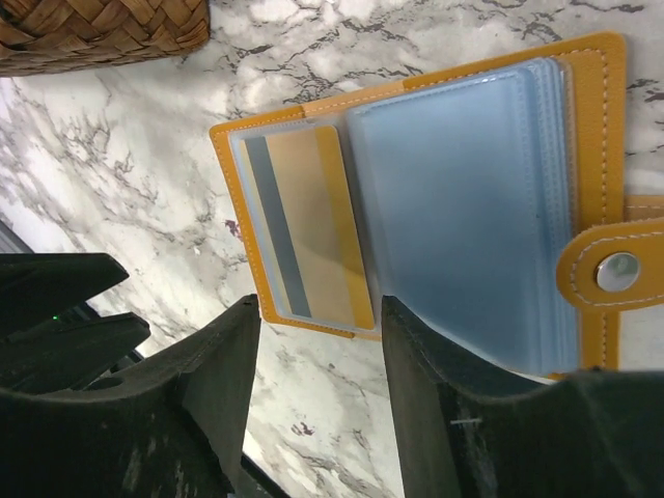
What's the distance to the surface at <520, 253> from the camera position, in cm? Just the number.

12

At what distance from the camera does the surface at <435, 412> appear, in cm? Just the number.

6

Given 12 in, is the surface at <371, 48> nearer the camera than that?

yes

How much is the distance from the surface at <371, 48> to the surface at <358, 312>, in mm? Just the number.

102

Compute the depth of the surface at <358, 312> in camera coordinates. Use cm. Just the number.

17

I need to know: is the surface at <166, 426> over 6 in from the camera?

no

